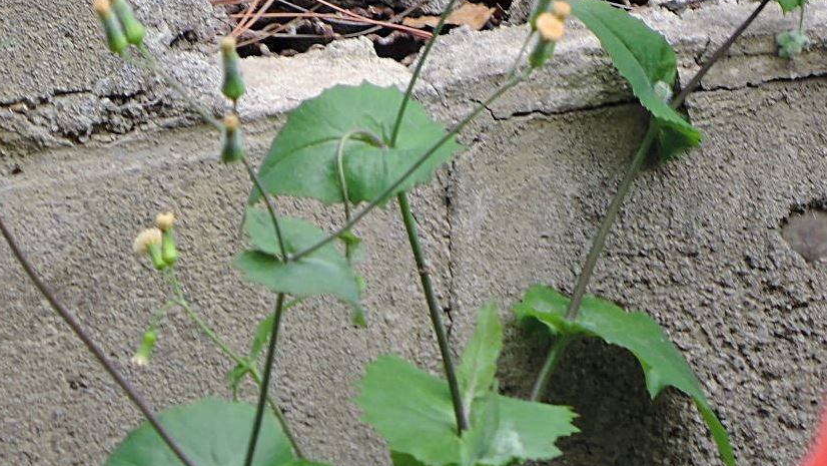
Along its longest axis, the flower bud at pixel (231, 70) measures 0.015 meters.
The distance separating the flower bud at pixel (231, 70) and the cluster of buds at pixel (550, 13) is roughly 0.069 meters.
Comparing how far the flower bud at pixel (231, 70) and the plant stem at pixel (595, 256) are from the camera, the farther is the plant stem.
